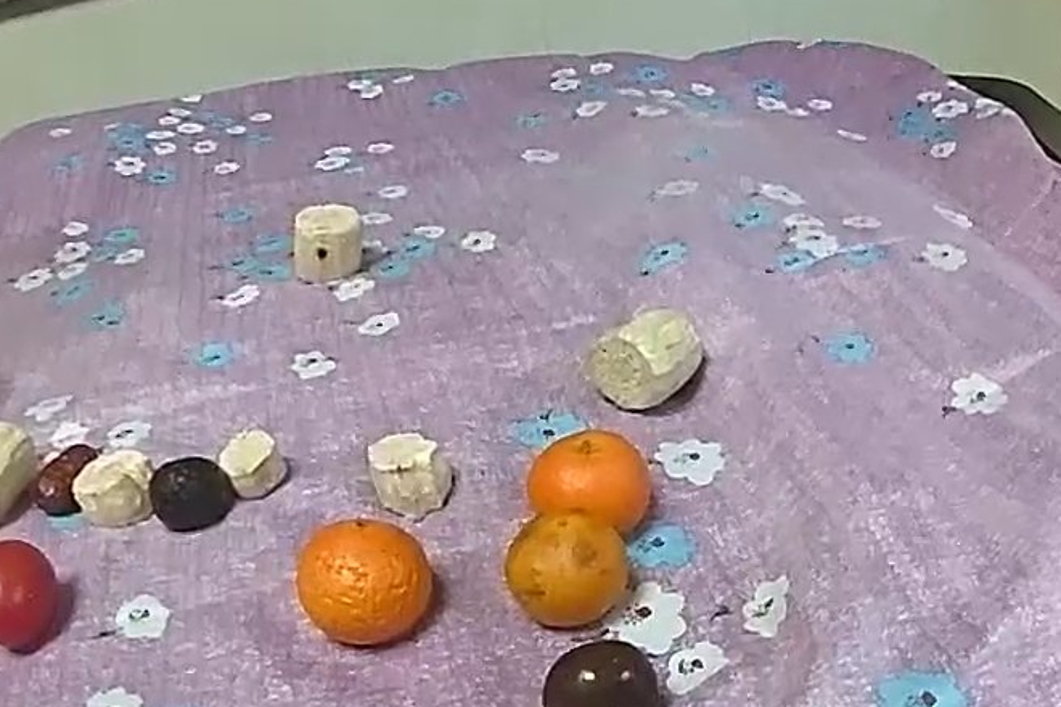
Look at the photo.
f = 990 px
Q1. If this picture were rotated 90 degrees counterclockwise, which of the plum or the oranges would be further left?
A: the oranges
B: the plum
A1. A: the oranges

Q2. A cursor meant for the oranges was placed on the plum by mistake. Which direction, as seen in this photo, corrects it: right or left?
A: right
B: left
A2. B: left

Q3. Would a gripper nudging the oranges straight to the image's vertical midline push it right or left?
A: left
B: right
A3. B: right

